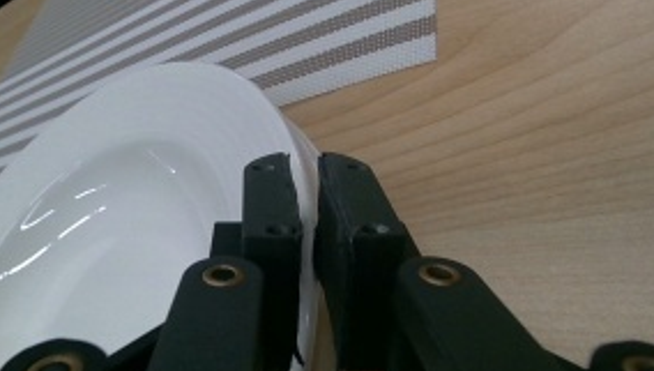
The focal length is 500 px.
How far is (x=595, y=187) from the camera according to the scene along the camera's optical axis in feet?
0.487

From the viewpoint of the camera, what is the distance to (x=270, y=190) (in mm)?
91

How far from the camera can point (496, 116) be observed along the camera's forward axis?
0.174 metres

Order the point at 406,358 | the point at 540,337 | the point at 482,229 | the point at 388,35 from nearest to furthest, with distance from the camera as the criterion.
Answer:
the point at 406,358 → the point at 540,337 → the point at 482,229 → the point at 388,35

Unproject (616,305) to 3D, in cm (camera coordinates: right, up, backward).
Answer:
(6.9, -2.9, -13.2)

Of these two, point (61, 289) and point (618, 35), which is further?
point (61, 289)

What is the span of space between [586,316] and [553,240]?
0.021 m

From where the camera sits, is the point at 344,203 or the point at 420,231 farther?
the point at 420,231

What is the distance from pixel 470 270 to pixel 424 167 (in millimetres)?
105

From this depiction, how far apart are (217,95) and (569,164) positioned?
0.110m

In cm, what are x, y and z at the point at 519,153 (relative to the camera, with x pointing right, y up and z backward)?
(5.9, 1.0, -16.4)

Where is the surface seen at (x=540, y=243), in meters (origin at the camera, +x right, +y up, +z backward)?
(0.058, -0.016, -0.148)

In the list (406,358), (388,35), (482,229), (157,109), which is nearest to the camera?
(406,358)

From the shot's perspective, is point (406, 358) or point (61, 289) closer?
point (406, 358)

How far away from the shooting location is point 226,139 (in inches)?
6.13

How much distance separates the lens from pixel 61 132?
208 mm

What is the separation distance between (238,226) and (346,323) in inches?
0.95

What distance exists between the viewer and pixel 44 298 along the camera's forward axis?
202 millimetres

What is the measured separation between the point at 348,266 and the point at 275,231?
0.042 feet

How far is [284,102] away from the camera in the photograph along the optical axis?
9.09 inches

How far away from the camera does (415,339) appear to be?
0.067 meters

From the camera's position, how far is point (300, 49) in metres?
0.244
